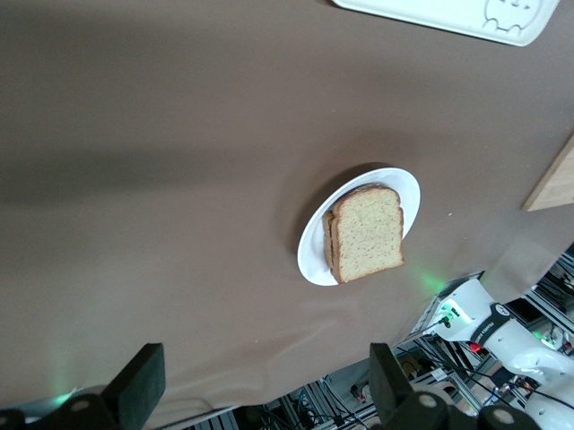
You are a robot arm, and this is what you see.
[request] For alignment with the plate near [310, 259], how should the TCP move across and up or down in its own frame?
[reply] right 4.2cm; down 3.3cm
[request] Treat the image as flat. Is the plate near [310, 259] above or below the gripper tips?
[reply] above
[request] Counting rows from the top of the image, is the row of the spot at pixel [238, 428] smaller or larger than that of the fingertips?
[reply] larger
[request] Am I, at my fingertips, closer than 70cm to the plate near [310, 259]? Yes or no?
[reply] yes
